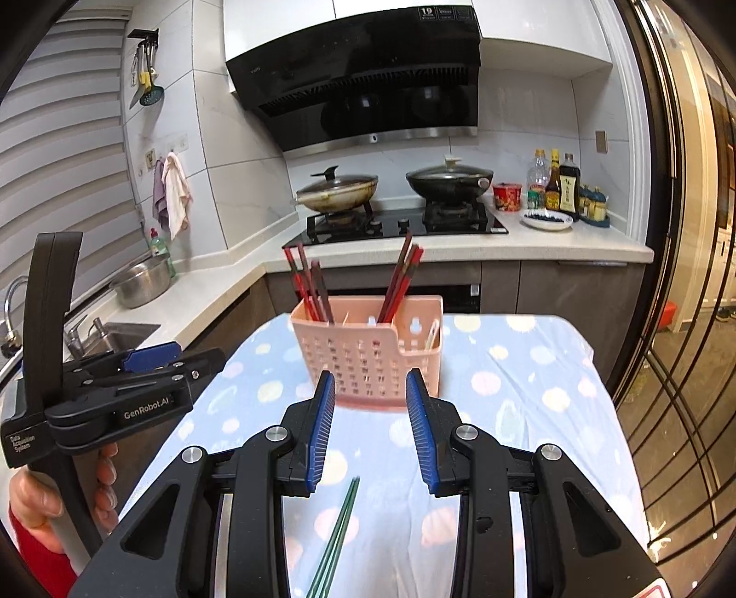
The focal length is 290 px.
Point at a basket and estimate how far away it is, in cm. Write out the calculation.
Position in the image: (369, 358)
Opposite edges: (302, 352), (441, 352)
Size in the image = 441 - 302 = 139 px
True size ≈ 17.6 cm
Distance = focal length * true size / size in the image = 290 * 17.6 / 139 = 36.7 cm
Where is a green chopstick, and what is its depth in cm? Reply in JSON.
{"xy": [341, 526], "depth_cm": 24.0}
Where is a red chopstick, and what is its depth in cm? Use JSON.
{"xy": [415, 258], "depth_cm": 33.5}
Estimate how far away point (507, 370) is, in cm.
40.7
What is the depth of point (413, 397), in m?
0.10
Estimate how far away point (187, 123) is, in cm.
66.1
